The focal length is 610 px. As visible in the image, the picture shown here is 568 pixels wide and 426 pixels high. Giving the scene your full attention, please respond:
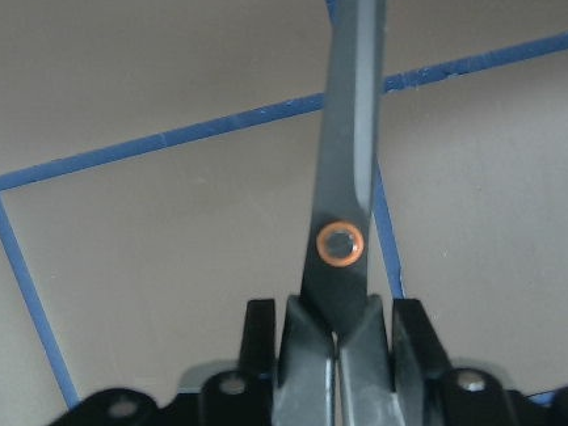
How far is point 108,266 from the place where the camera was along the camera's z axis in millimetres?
402

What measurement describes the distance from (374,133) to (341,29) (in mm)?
25

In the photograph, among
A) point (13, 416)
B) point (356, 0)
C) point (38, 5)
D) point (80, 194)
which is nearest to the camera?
point (356, 0)

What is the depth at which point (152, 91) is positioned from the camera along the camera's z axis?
1.206ft

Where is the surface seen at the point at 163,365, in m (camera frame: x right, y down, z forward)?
(-0.082, 0.103, 0.423)

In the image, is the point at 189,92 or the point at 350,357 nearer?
the point at 350,357

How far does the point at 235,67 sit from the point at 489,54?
0.152m

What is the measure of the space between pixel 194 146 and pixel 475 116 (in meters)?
0.173

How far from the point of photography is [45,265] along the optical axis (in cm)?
40.2

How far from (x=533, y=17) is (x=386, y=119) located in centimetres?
10.4

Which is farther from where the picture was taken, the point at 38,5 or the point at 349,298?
the point at 38,5

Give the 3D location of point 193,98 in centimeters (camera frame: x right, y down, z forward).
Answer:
(-5.5, -6.9, 36.9)

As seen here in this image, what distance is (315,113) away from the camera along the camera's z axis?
0.371 m

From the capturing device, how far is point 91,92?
0.368 meters

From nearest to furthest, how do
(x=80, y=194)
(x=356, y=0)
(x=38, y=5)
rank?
(x=356, y=0) → (x=38, y=5) → (x=80, y=194)

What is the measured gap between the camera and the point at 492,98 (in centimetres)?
36.8

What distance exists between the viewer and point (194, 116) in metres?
0.372

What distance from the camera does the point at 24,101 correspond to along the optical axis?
0.370 m

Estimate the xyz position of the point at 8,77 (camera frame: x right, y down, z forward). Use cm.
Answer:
(-16.5, -8.1, 36.6)

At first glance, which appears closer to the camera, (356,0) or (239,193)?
(356,0)

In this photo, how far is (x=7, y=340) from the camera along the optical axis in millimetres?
418

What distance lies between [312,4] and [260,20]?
32 mm

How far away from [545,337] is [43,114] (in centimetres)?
35.5
